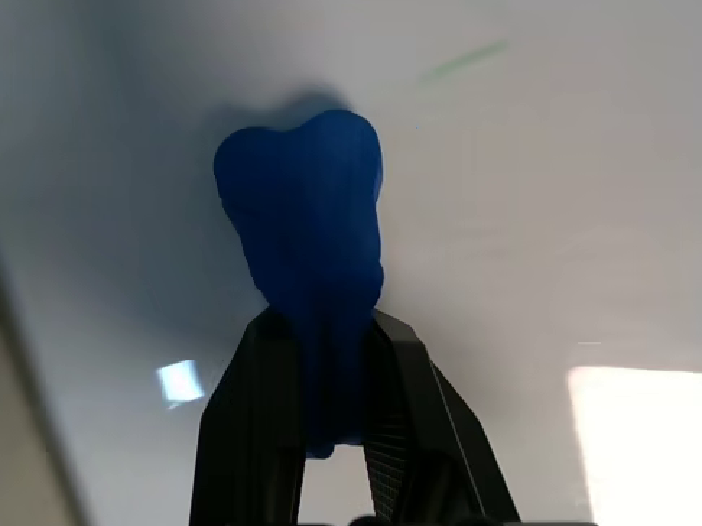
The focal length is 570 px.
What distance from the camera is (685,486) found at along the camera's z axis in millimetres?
186

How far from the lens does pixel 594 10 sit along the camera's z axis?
0.463 feet

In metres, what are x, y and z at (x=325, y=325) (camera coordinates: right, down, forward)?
(-0.006, 0.014, 0.127)

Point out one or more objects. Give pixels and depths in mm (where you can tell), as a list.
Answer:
- eraser (302, 217): 126 mm
- board (584, 116)

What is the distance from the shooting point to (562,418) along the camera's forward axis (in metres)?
0.17

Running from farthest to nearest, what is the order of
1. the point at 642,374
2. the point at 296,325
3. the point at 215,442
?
1. the point at 642,374
2. the point at 296,325
3. the point at 215,442

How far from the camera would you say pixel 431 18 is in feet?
0.46

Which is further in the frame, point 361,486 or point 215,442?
point 361,486

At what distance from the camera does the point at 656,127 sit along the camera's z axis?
0.15 metres

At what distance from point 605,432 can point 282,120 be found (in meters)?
0.14

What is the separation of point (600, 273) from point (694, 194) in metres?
0.03

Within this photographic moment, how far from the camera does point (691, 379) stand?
0.17 meters

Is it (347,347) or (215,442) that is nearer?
(215,442)

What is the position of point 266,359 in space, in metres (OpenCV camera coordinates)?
(-0.016, 0.018, 0.104)

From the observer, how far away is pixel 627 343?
16.8 centimetres

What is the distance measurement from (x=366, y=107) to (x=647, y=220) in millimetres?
82

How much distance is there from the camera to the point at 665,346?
169 mm

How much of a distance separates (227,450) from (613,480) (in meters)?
0.15
